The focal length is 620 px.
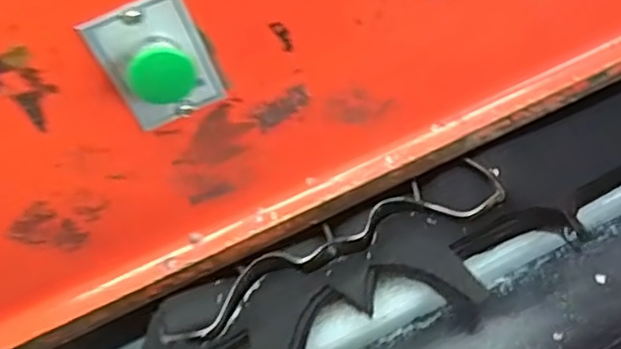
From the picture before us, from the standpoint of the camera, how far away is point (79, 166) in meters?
0.445

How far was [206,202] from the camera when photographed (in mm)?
517

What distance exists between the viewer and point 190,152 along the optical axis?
1.538 feet

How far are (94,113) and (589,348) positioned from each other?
0.420 meters

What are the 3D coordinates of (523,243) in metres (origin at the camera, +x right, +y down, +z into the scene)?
(0.190, 0.061, 0.536)

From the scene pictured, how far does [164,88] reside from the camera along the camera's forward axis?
40.1 cm

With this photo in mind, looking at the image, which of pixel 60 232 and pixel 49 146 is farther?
pixel 60 232

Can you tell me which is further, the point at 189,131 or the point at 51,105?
the point at 189,131

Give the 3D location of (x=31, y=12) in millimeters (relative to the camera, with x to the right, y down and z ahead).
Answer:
(-151, -88, 360)

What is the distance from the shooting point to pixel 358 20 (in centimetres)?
44.2

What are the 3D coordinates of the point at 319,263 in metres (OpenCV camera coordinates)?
(0.009, 0.078, 0.541)

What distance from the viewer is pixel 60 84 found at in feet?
1.308

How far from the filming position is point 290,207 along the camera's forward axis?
53.4cm

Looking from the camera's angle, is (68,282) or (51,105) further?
(68,282)

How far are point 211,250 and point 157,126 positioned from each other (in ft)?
0.406

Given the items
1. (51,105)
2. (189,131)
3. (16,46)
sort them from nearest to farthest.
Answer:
(16,46) → (51,105) → (189,131)

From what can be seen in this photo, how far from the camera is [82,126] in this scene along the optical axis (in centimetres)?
42.5

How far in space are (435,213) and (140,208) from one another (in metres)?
0.245

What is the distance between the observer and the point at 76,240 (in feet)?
1.597

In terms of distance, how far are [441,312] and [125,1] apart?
36.1 cm

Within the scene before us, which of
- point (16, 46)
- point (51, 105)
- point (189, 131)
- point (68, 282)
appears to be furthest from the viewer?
point (68, 282)

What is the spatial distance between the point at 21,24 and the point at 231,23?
11.8 centimetres

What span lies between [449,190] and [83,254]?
0.309m
